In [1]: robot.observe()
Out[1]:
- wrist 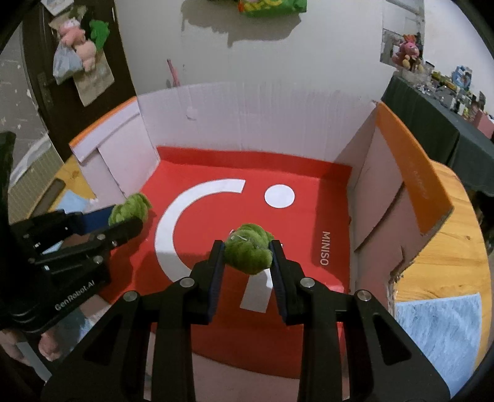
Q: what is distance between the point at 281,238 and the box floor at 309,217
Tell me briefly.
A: About 38 mm.
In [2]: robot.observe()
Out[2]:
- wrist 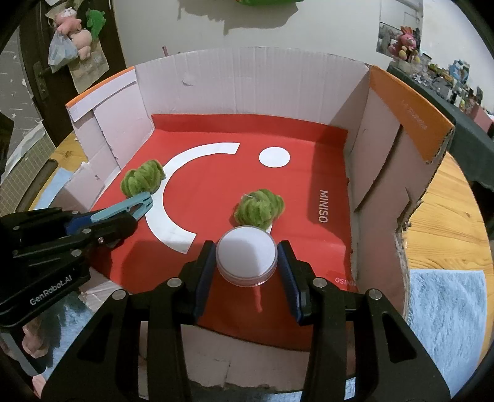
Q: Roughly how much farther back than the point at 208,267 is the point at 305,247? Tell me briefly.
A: Roughly 35 mm.
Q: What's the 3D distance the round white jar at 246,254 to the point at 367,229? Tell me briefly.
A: Roughly 93 mm.
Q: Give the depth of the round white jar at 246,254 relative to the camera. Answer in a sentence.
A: The depth is 113 mm.
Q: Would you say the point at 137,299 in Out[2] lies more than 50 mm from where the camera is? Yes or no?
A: Yes.
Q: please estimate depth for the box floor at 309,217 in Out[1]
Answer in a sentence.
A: The box floor at 309,217 in Out[1] sits about 182 mm away.
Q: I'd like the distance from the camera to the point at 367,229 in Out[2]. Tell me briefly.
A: 121 mm.
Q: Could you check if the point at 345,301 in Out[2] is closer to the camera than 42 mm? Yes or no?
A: No.
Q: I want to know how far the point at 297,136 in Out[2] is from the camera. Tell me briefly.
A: Looks like 206 mm.
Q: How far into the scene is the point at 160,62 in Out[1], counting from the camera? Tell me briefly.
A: About 1016 mm.
